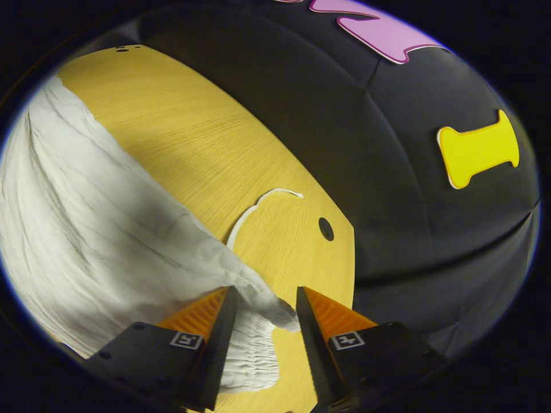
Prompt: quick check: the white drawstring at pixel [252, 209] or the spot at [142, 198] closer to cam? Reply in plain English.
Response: Going with the spot at [142, 198].

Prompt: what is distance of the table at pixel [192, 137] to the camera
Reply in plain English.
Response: The camera is 21.3 cm from the table at pixel [192, 137].

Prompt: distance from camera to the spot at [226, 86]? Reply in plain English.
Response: 34.3 cm.

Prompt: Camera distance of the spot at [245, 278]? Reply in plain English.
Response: Approximately 15.2 cm.

